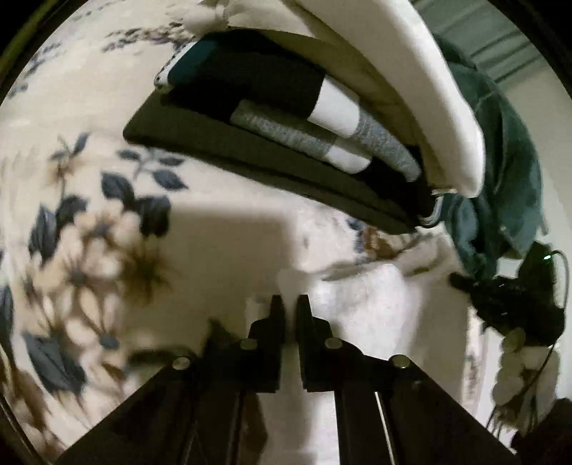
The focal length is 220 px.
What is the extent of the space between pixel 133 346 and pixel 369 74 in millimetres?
199

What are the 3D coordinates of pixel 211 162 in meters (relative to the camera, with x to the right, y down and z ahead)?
(-0.056, -0.057, 0.145)

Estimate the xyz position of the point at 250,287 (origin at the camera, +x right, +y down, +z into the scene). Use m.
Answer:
(-0.026, 0.030, 0.142)

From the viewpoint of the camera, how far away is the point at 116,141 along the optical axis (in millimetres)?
109

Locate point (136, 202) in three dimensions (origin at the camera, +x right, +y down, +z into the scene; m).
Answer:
(-0.096, -0.025, 0.113)

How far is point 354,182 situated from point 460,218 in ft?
1.157

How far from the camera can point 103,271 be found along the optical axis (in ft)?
0.302

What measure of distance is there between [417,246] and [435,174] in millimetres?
124

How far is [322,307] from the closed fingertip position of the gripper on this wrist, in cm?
3.2

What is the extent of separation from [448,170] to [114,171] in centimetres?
23.0

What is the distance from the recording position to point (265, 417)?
0.346ft

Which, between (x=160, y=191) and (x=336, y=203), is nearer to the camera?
(x=160, y=191)

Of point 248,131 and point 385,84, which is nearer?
point 385,84

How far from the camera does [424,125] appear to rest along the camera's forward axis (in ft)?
0.317

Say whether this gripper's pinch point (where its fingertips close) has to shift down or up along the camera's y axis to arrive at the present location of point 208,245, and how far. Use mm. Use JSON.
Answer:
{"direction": "up", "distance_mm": 33}

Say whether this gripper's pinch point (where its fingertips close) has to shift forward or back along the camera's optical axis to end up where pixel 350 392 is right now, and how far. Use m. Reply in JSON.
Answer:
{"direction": "back", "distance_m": 0.079}

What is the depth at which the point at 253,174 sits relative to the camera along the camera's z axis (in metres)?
0.156

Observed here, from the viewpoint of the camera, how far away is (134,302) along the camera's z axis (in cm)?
9.9

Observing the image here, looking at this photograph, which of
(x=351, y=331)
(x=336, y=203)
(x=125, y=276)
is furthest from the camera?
(x=336, y=203)

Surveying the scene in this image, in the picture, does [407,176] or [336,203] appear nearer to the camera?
[407,176]

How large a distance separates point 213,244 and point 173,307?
4.8 centimetres

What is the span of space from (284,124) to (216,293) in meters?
0.114

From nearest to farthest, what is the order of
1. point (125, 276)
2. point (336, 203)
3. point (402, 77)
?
1. point (402, 77)
2. point (125, 276)
3. point (336, 203)

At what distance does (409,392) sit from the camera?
0.048m

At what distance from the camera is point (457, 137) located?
0.287 feet

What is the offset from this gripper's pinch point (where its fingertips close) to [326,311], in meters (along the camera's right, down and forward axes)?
(0.027, 0.015, 0.020)

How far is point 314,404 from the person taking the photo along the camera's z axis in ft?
0.398
